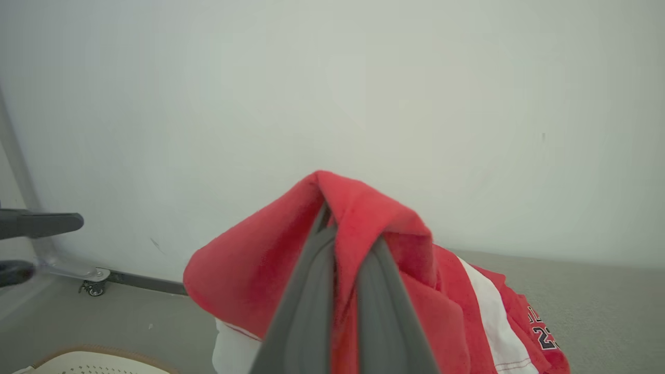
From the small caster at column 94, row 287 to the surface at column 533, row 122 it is 1.130m.
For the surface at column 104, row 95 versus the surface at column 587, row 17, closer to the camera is the surface at column 587, row 17.
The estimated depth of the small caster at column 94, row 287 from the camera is 0.688m.
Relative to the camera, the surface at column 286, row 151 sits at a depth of 0.532m.
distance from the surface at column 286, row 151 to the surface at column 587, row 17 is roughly 0.561m
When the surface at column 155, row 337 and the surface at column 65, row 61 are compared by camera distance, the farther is the surface at column 155, row 337.
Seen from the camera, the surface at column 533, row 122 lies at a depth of 0.452m.
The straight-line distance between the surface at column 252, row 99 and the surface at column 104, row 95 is 0.329m.
